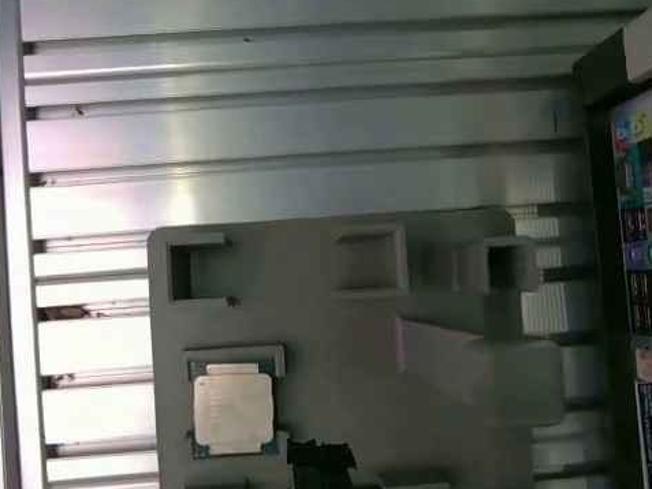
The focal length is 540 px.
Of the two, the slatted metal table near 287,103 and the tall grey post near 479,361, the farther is the slatted metal table.
